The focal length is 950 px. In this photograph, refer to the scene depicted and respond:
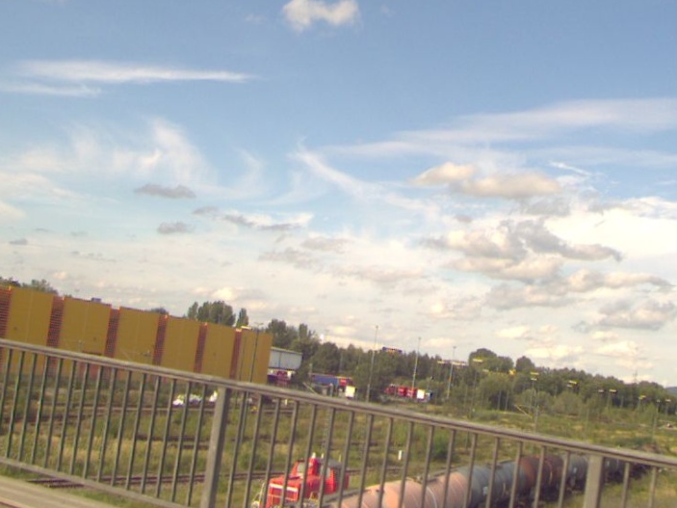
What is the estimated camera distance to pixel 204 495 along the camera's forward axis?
62.1 meters

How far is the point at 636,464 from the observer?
4.74 meters

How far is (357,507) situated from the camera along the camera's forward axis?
40.4 meters

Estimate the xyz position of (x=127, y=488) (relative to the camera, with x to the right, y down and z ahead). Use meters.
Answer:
(-13.61, 14.59, 60.65)

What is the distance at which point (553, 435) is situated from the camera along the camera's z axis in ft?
16.1

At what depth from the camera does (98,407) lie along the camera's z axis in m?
6.66

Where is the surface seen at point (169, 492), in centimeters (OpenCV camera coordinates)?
(-1119, 1525, 6223)

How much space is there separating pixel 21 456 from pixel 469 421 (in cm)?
353

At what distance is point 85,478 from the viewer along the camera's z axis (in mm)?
62450

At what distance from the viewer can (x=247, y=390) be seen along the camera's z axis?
6.01 meters

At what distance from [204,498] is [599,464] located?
57.5 m

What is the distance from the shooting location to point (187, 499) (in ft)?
189

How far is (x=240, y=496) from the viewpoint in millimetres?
63167

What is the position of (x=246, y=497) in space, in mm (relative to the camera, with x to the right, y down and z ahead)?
(-6207, 15877, 63363)
